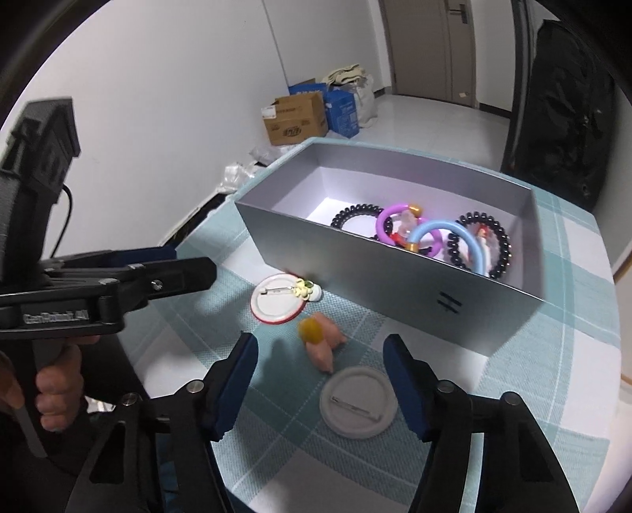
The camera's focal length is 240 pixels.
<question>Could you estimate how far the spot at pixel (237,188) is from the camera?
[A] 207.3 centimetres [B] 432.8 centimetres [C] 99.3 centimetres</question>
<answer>[C] 99.3 centimetres</answer>
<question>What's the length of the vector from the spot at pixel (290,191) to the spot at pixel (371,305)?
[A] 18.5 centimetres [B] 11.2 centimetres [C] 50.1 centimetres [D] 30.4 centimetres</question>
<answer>[B] 11.2 centimetres</answer>
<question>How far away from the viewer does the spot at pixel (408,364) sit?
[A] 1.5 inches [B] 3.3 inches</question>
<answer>[B] 3.3 inches</answer>
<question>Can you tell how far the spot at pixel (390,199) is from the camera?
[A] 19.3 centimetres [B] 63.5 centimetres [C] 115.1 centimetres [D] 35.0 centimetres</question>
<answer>[A] 19.3 centimetres</answer>
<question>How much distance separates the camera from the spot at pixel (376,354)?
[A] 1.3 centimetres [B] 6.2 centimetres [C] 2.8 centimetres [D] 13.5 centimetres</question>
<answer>[D] 13.5 centimetres</answer>
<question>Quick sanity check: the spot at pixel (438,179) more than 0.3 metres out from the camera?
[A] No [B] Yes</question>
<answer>[A] No</answer>
